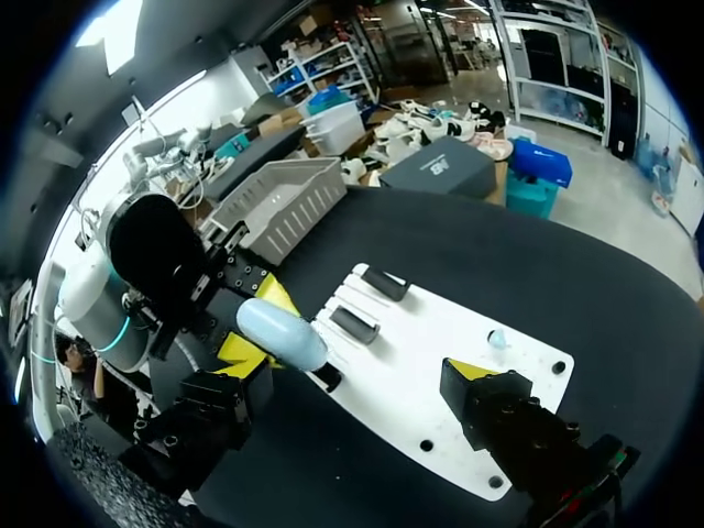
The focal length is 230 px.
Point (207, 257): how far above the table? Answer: Its height is 17.7 cm.
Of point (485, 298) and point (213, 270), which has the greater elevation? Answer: It's point (213, 270).
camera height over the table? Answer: The camera is at 23.9 cm.
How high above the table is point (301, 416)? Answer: It's 0.0 cm up.
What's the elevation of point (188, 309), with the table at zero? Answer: Its height is 16.6 cm.
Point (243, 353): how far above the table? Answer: Its height is 15.2 cm.
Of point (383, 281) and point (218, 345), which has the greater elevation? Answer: It's point (218, 345).
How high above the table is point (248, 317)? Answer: Its height is 16.8 cm.
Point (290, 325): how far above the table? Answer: Its height is 15.7 cm.
